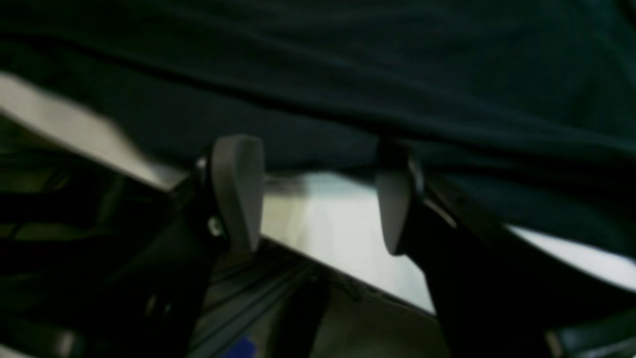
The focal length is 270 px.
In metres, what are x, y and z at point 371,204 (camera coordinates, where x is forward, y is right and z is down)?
(0.156, 0.030, 0.014)

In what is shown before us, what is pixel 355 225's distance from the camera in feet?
0.512

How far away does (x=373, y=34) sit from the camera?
17.1 centimetres

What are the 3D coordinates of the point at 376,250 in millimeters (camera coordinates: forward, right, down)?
(153, 33, 40)

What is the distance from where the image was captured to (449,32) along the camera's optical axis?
0.164 meters

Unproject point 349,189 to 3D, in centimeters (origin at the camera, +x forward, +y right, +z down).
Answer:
(15.7, 1.7, 0.6)

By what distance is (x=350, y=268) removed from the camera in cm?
15.2

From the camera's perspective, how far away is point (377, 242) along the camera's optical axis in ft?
0.504

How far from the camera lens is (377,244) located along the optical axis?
0.153 meters

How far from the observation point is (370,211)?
15.6cm

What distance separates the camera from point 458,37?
163 millimetres

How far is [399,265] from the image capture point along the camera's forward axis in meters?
0.149

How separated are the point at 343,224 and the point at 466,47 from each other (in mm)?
129

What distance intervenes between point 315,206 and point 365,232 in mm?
32
